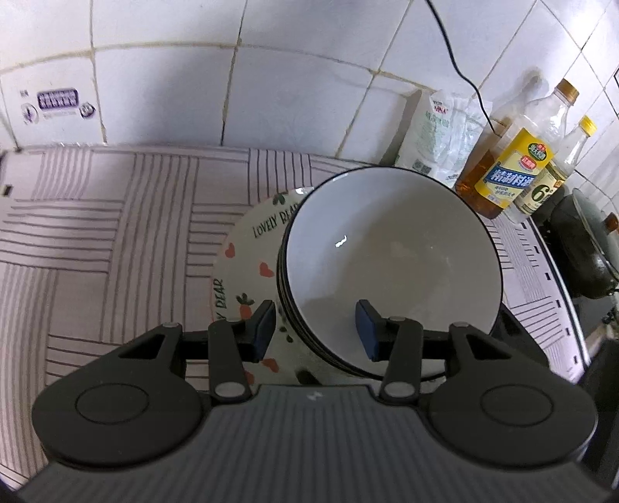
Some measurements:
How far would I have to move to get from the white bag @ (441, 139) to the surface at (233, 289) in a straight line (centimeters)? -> Roughly 28.6 cm.
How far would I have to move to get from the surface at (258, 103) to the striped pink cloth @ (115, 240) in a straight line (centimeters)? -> Roughly 20.3 cm.
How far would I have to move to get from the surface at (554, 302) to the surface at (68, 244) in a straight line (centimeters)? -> Roughly 67.5 cm.
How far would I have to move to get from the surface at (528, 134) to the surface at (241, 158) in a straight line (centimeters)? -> Roughly 37.8 cm.
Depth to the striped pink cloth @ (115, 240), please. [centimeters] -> 21.6 cm or so.
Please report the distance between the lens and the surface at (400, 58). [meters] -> About 0.266 m from the camera.
